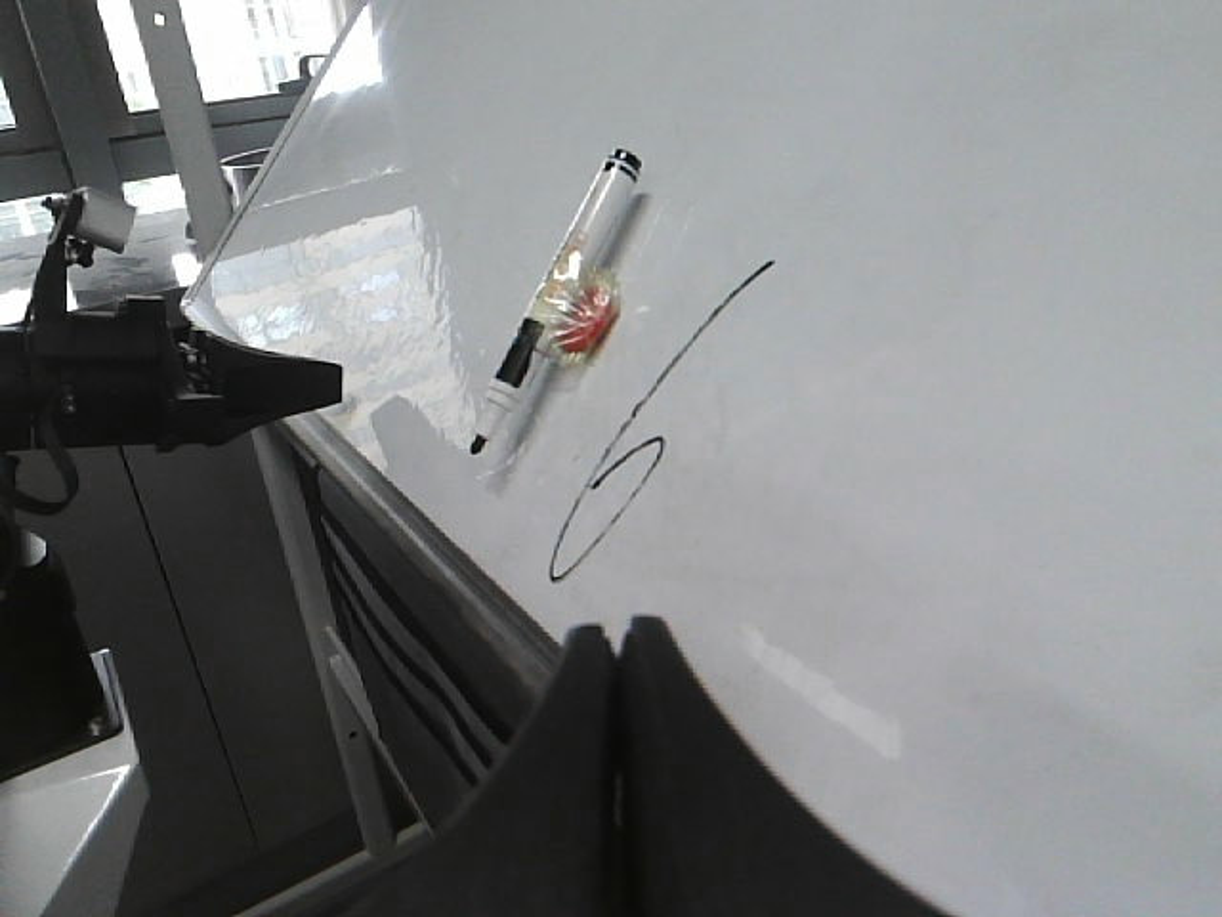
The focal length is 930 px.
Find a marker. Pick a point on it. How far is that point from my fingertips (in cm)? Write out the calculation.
Where the fingertips would meet: at (624, 692), depth ≈ 11.7 cm
Marker: at (575, 304), depth ≈ 38.4 cm
Ahead = object depth - fingertip depth = 38.4 - 11.7 = 26.7 cm
Right of the fingertips ≈ -1.8 cm
Down from the fingertips ≈ -8.7 cm
Distance = √(ahead² + right² + down²) = √(26.7² + (-1.8)² + (-8.7)²) = 28.1 cm
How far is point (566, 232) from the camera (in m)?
0.46
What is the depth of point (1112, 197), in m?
0.26
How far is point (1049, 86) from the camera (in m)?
0.28
